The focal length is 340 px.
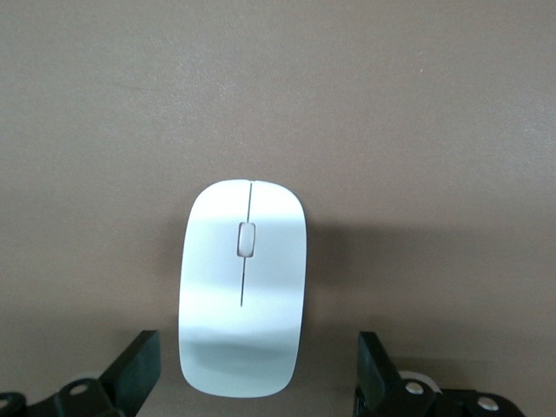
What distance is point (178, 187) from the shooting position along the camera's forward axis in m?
0.17

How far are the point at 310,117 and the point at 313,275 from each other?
82 mm

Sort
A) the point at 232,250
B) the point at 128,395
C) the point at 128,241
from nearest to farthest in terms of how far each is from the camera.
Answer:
the point at 128,395, the point at 232,250, the point at 128,241

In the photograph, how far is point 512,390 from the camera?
0.19 metres

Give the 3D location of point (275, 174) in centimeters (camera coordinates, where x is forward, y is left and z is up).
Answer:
(17.2, 0.2, 1.9)

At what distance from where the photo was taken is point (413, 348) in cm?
18.6

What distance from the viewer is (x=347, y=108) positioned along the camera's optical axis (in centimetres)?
17.0

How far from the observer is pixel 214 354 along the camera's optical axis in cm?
16.0

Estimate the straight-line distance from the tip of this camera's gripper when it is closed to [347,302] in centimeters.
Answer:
5.1

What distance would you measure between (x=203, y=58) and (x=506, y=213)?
177 mm

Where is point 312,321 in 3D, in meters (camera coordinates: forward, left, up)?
(0.182, -0.017, -0.059)

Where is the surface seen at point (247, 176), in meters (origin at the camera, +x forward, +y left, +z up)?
(0.171, 0.017, 0.018)

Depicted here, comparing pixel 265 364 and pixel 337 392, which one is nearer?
pixel 265 364

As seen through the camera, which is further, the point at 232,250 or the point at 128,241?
the point at 128,241

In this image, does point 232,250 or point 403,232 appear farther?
point 403,232

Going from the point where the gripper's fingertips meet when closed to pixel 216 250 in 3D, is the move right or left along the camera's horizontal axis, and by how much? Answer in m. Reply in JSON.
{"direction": "left", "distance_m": 0.018}

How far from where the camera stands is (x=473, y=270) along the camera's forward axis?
0.18 meters

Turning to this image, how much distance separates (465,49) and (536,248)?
113mm

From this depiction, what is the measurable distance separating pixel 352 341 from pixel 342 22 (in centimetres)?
16.6

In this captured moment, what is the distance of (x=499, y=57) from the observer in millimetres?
170

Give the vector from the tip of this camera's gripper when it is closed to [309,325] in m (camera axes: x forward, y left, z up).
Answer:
(0.018, -0.026, 0.001)

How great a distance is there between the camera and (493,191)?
0.18 meters

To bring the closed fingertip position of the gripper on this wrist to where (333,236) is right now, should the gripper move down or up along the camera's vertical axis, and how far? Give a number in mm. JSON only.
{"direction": "up", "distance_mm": 49}

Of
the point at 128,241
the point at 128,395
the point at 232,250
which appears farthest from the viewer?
the point at 128,241

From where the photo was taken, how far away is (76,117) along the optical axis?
16.4 centimetres

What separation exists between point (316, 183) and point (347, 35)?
0.245ft
